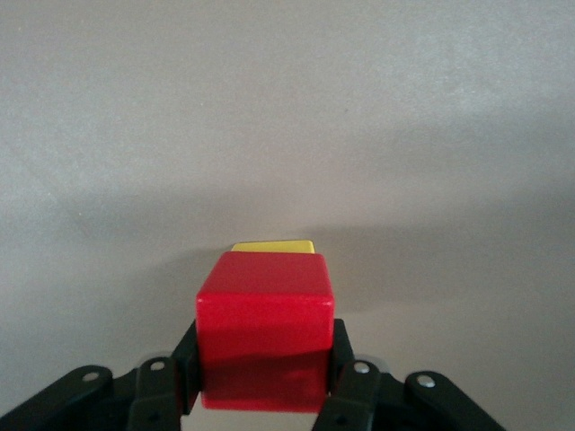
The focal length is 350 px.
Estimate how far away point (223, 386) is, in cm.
13.1
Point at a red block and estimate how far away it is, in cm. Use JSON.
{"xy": [264, 328], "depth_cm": 12.6}
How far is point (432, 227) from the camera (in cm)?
22.2
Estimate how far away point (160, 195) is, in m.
0.220
